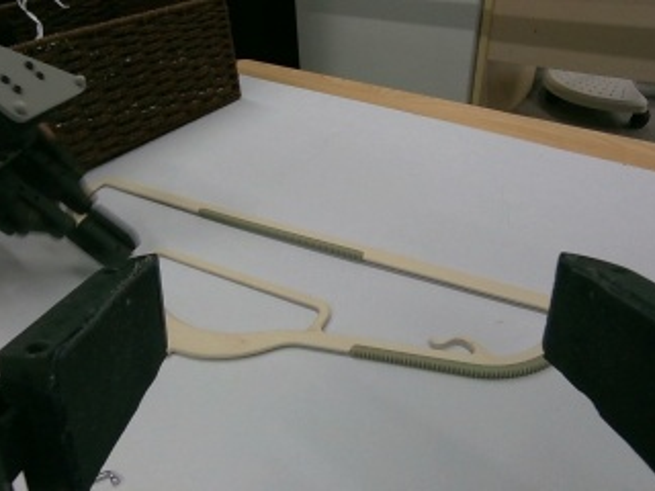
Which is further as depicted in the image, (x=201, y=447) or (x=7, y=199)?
(x=7, y=199)

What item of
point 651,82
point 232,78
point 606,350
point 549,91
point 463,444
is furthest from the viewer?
point 549,91

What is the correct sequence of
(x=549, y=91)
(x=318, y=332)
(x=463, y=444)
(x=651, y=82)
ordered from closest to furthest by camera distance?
(x=463, y=444), (x=318, y=332), (x=651, y=82), (x=549, y=91)

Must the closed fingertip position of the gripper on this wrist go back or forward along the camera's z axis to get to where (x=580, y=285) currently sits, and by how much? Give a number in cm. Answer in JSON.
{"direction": "back", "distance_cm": 2.4}

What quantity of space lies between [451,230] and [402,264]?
0.179 ft

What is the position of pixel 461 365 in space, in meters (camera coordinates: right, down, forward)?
(0.071, 0.064, 0.238)

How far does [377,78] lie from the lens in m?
1.61

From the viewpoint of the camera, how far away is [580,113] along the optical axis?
5.706ft

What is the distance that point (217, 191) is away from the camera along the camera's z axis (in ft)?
1.30

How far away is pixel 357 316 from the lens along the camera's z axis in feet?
0.90

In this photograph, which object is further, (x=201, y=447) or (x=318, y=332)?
(x=318, y=332)

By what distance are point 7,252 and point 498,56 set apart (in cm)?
146.0

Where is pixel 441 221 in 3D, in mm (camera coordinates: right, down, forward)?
(85, -18, 338)

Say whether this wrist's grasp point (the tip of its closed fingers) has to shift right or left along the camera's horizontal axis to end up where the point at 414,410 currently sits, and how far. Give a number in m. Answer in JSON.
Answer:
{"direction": "right", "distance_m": 0.038}

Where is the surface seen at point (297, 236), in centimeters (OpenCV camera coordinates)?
(-2.3, -0.7, 33.6)

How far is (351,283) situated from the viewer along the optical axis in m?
0.29

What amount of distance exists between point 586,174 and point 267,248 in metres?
0.27

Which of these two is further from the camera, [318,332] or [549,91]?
[549,91]

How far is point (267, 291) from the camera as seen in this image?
0.966 feet

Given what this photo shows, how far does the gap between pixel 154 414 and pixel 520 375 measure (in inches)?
7.57

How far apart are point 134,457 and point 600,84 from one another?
1.97 meters

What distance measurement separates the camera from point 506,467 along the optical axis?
0.20 metres

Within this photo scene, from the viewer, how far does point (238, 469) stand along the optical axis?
0.20 m

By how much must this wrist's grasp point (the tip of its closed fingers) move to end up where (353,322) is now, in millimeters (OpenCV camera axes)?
(10, 40, 157)

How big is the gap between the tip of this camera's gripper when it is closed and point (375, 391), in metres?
0.14

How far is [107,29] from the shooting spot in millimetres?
409

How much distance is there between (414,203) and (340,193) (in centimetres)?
6.3
